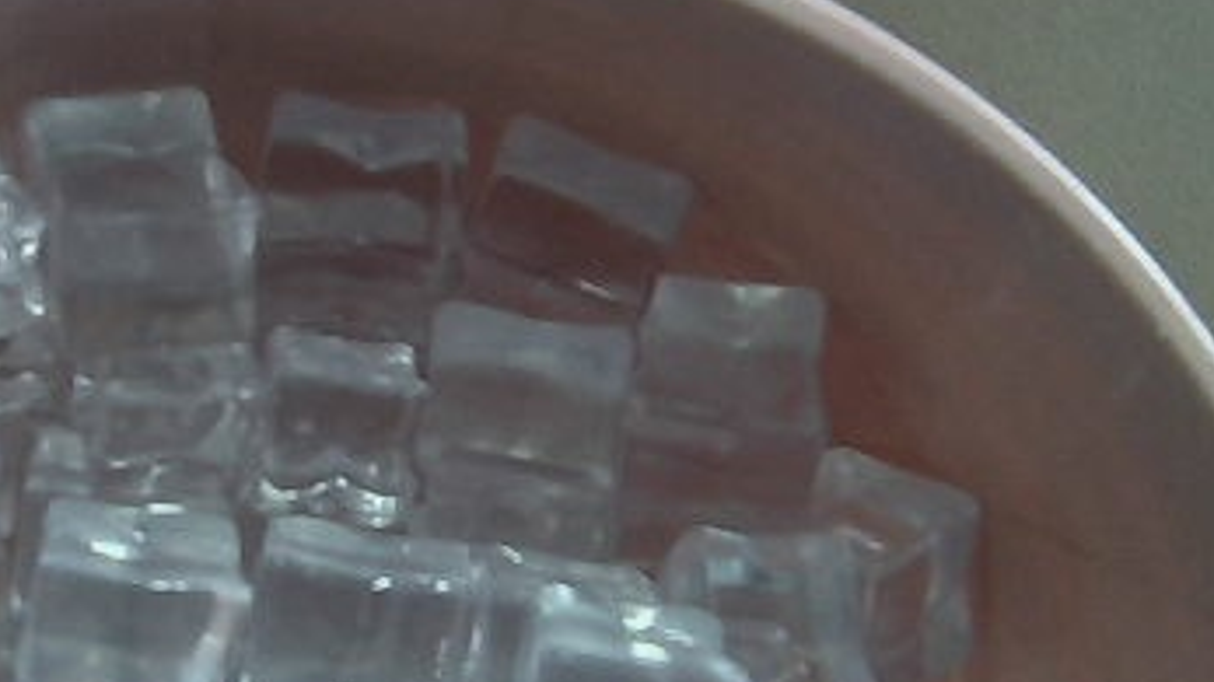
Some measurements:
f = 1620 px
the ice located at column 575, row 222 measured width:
0.9 in.
